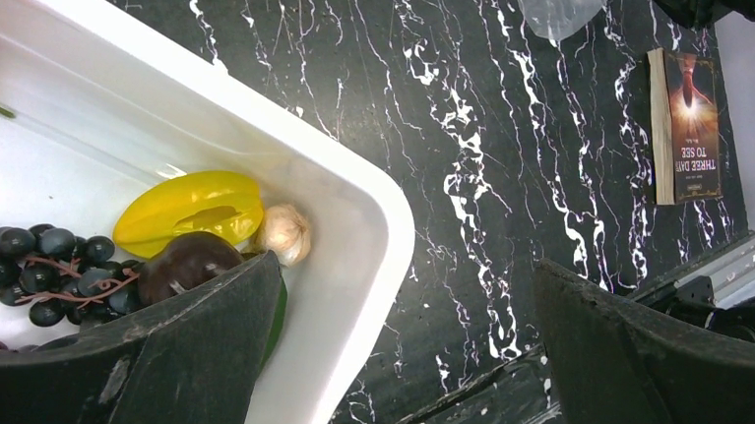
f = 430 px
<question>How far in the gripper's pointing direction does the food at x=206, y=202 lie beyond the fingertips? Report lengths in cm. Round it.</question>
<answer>Around 10 centimeters to go.</answer>
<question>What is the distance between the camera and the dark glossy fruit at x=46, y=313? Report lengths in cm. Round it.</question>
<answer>Looks like 26 centimeters.</answer>
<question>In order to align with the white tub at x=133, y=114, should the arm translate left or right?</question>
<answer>Going by the photo, left.</answer>
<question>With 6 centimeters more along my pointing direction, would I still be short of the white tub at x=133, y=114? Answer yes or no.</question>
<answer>Yes</answer>
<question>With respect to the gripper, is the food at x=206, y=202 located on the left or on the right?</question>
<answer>It's left for the food at x=206, y=202.</answer>
